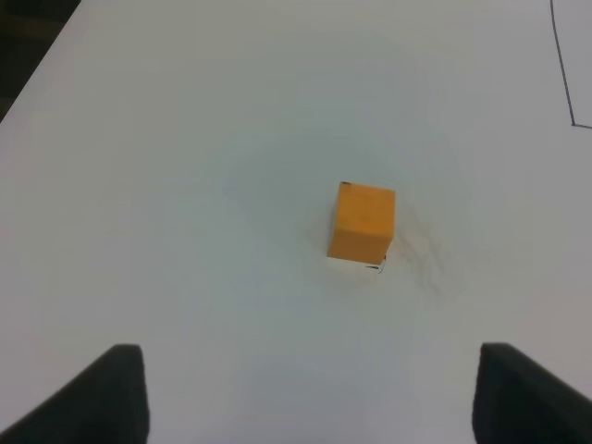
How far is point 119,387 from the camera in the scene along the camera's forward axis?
0.105m

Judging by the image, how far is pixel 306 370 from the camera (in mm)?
364

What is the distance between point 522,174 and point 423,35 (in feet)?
0.575

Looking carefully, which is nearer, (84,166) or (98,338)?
(98,338)

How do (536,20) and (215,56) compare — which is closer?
(215,56)

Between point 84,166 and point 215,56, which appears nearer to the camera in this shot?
point 84,166

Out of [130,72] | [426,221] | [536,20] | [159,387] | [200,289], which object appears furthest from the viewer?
[536,20]

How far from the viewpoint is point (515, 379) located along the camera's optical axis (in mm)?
103

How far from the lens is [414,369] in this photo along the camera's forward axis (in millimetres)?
370

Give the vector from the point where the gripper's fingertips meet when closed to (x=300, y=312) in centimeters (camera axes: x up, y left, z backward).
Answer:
(-2.9, 0.4, -26.0)

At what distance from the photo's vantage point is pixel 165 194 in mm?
426

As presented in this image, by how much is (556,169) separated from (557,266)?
93 mm

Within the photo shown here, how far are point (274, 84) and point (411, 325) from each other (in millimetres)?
242

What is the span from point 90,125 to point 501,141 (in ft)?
1.116

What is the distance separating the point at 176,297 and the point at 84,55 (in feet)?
0.822

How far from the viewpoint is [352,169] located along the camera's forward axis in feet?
1.478

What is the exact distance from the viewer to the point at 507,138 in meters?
0.480

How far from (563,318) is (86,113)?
397mm

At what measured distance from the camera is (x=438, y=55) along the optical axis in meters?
0.529

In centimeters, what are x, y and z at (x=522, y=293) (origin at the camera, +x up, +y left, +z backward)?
(-4.9, -15.8, -40.5)

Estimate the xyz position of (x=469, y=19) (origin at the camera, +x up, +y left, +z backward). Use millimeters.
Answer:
(204, -167, -562)

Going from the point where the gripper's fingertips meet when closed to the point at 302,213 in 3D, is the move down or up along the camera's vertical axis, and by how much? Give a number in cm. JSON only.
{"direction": "up", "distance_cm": 4.0}

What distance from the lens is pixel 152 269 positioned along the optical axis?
0.392 metres

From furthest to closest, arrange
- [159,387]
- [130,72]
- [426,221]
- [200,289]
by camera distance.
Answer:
[130,72]
[426,221]
[200,289]
[159,387]

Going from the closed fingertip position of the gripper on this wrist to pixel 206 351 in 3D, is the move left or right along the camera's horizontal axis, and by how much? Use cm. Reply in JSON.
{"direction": "left", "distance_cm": 6.5}

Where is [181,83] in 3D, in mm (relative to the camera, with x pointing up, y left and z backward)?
(122, 103, -486)

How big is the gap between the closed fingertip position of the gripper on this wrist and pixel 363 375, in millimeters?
253
